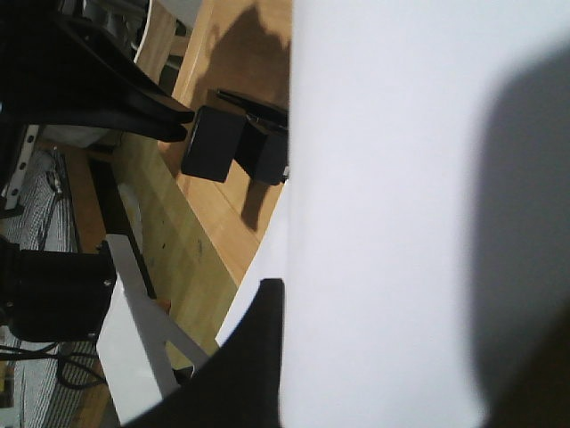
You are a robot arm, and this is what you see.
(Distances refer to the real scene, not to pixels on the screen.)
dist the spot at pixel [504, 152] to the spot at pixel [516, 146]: 0.2 centimetres.
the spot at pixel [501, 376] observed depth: 8.4 centimetres.
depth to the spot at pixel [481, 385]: 8.4 centimetres.
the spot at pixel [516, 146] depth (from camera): 8.3 centimetres.
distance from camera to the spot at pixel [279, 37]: 31.9 centimetres.
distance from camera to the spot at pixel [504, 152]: 8.3 centimetres.
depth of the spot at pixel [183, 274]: 164.3 centimetres.
